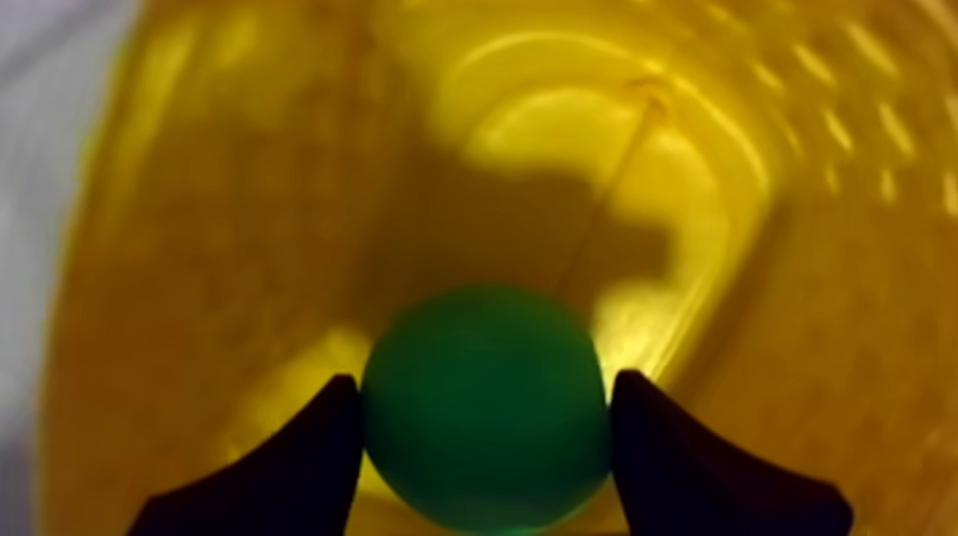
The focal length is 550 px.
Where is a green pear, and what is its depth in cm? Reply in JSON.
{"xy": [481, 408], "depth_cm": 11.4}
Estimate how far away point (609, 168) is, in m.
0.175
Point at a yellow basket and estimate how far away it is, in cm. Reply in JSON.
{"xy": [799, 257], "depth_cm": 15.5}
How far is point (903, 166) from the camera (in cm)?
11.0
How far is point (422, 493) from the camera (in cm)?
11.8
